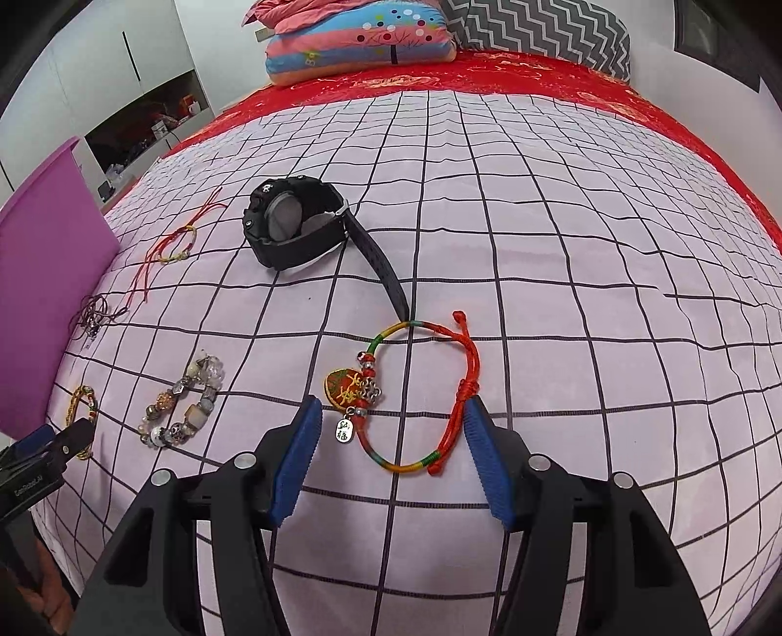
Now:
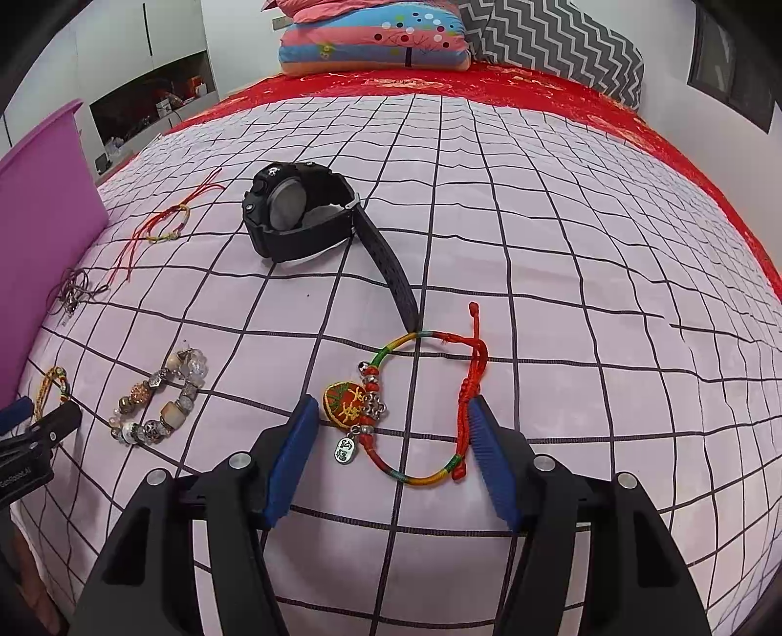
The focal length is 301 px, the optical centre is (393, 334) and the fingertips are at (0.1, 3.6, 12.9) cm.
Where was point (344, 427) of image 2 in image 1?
[341, 409]
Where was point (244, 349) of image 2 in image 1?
[255, 351]
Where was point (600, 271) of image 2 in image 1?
[588, 248]
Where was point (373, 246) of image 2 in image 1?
[364, 247]
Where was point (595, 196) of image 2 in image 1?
[583, 174]
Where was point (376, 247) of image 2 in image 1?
[367, 248]
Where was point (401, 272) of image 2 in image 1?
[391, 269]
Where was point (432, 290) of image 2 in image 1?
[422, 282]
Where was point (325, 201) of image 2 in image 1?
[320, 209]
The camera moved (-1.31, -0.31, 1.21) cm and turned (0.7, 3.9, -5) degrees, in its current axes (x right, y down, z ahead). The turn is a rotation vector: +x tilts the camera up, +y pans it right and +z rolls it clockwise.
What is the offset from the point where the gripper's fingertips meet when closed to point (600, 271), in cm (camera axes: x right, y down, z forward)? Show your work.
Same point in image 1: (588, 248)
Lens distortion: too large to triangulate
Estimated depth: about 15.9 cm
Right of the camera: about 13.5 cm
Down from the camera: about -4.1 cm
Offset = (right, down, depth) - fingertips = (13.5, -4.1, 15.9) - (0.1, 3.6, 12.9) = (13.4, -7.7, 3.0) cm
Between the fingers? no
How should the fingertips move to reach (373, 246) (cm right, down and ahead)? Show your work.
Same point in image 1: (364, 247)
Lens distortion: small
Corrected for the turn = (364, 247) rotated by (-0.7, -3.9, 5) degrees = (351, 247)
Parallax in x = 351 - 373 = -22 px
Pixels from centre = 351 - 393 = -42 px
Depth = (focal length * move right - pixels from centre * move ahead) / parallax = (301 * (-1.31) - (-42) * 1.21) / (-22) = (-394.31 - (-50.82)) / (-22) = -343.49 / (-22) = 15.6 cm
Right of the camera: about -1.1 cm
Down from the camera: about -4.7 cm
Offset = (right, down, depth) - fingertips = (-1.1, -4.7, 15.6) - (0.1, 3.6, 12.9) = (-1.2, -8.3, 2.7) cm
Between the fingers? no
